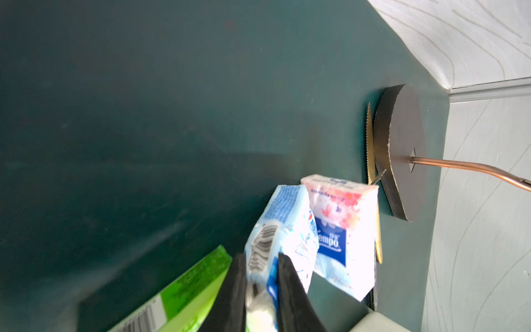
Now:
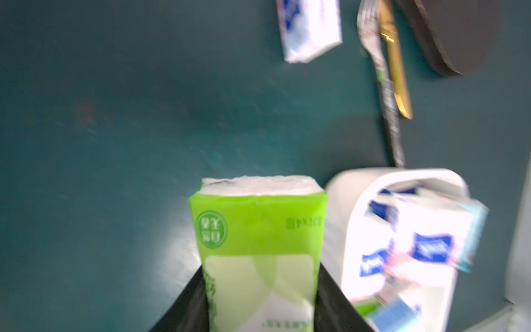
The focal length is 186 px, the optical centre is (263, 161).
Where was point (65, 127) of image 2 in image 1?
out of view
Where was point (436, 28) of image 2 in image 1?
[402, 197]
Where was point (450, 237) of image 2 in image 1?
out of view
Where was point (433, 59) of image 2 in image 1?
[396, 213]
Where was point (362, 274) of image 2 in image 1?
out of view
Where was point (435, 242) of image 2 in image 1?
out of view
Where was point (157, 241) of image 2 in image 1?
out of view
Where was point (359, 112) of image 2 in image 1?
hidden
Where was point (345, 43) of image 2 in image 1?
hidden
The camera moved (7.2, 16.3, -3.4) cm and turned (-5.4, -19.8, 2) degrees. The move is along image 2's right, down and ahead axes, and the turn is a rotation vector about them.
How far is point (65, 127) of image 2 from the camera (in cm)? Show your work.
Match in image 1: out of view, so can't triangulate
Depth ≈ 14.3 cm
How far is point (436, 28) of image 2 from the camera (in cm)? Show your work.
Match in image 1: (402, 197)
Lens distortion: small, but non-square pixels can throw off triangulation
Depth ≈ 21.5 cm
